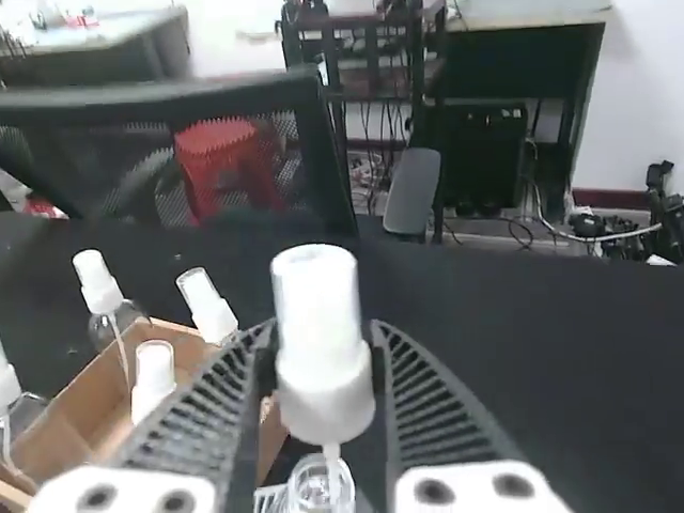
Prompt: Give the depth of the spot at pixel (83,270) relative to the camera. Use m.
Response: 0.315 meters

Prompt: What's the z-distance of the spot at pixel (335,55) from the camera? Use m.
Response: 1.296 meters

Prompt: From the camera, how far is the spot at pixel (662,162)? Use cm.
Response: 151.9 centimeters

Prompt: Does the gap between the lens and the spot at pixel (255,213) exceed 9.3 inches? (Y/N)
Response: Y

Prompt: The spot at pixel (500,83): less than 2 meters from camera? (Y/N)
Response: Y

